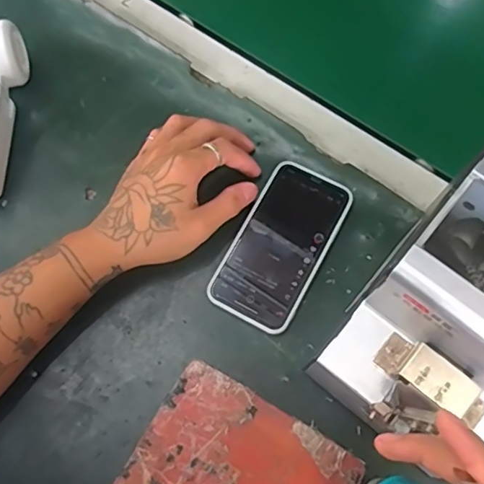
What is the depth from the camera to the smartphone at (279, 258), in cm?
45.8
